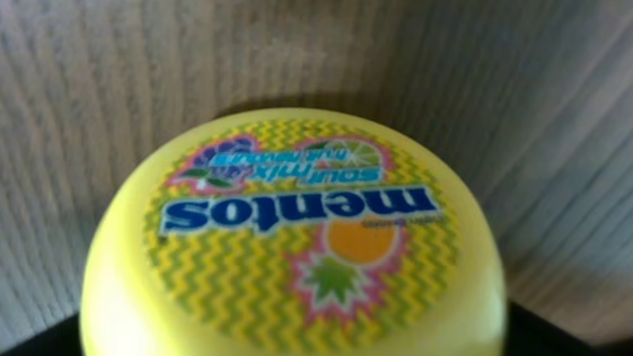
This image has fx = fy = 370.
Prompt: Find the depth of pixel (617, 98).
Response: 9.3 centimeters.

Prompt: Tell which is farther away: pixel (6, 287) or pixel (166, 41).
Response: Pixel (6, 287).

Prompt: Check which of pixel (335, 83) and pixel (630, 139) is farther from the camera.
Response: Pixel (630, 139).

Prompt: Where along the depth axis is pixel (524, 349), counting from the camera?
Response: 7.2 centimeters.

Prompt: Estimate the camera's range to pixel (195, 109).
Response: 7.1 centimeters.

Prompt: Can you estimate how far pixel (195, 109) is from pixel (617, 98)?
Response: 10.2 centimeters.

